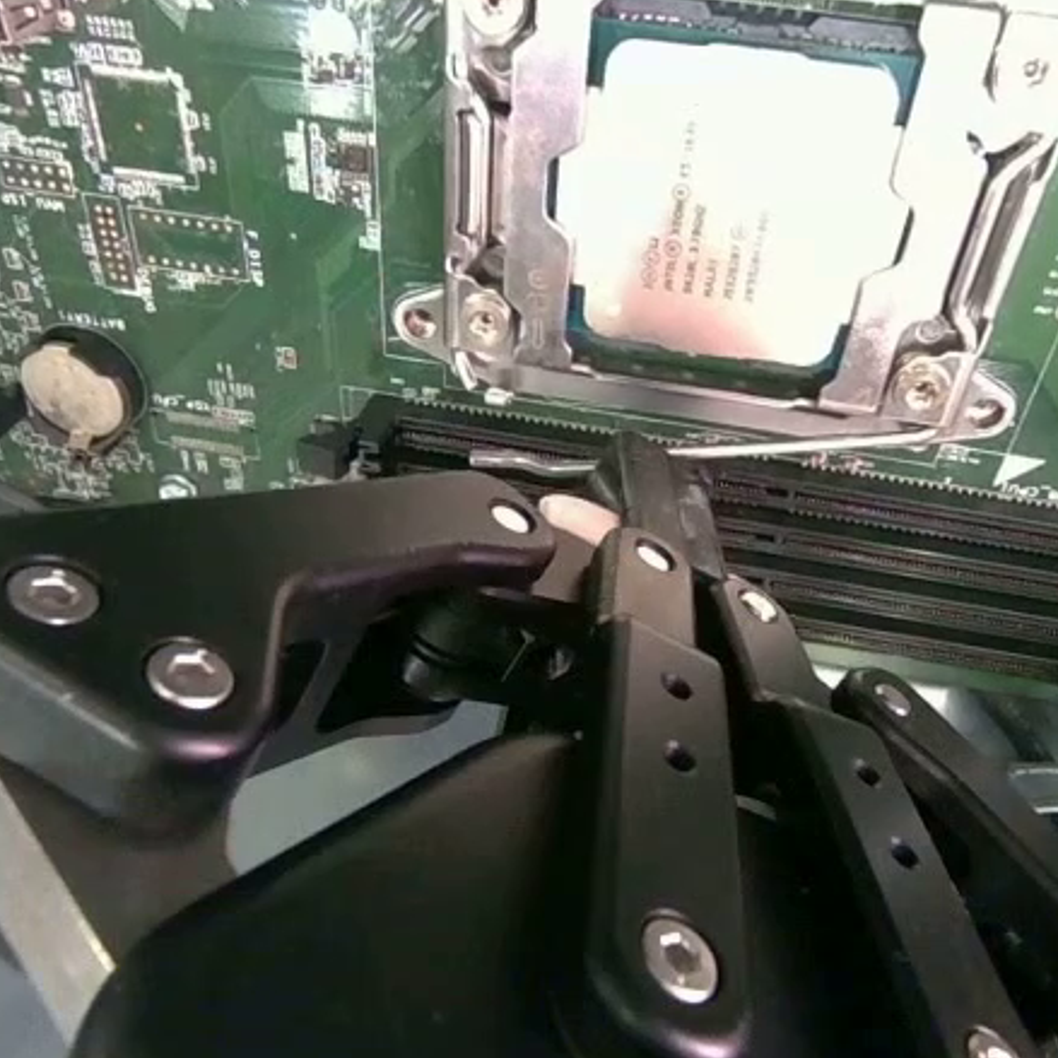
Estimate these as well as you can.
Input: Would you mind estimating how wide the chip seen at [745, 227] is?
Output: 49 mm
